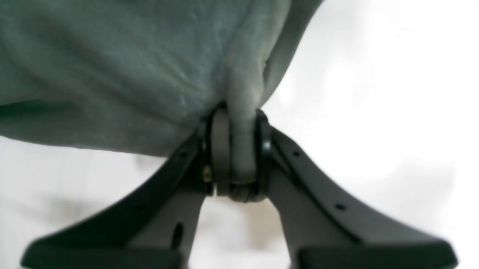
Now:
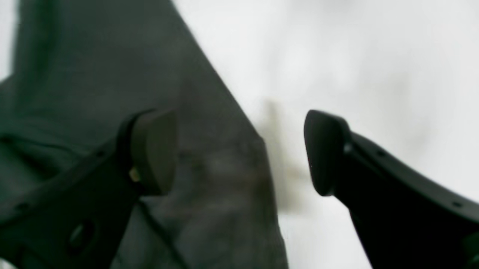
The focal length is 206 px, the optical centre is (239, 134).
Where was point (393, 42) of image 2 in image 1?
out of view
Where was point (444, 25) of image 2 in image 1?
out of view
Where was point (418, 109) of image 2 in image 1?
out of view
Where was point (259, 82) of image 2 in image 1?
out of view
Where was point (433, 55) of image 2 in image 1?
out of view
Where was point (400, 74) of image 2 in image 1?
out of view
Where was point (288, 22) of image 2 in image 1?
out of view
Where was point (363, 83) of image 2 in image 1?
out of view
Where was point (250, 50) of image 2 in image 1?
out of view
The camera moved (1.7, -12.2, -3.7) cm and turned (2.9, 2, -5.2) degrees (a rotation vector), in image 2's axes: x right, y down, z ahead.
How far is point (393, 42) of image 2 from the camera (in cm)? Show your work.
Same point in image 1: out of view, so can't triangulate
Depth by eye: about 15.7 cm
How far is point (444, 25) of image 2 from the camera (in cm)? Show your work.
Same point in image 1: out of view, so can't triangulate
Depth by eye: about 15.4 cm
